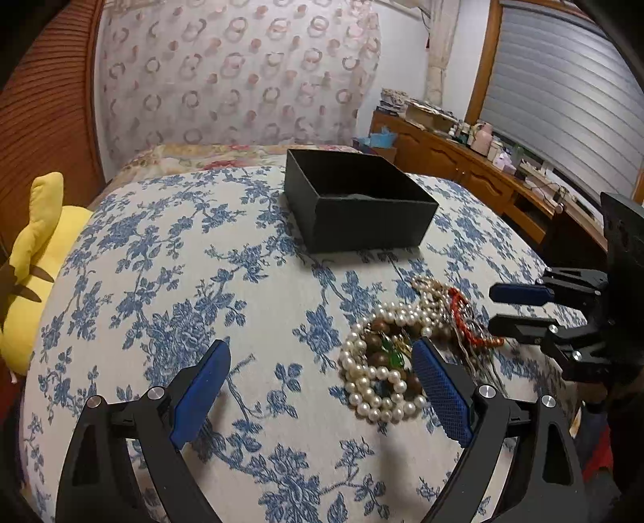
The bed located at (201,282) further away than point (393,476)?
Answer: yes
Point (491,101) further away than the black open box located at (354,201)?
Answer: yes
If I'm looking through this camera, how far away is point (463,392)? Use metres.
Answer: approximately 0.069 m
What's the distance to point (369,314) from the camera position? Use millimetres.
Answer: approximately 181 mm
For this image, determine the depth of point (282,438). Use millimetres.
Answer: approximately 111 mm
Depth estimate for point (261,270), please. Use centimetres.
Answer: approximately 19.7 cm
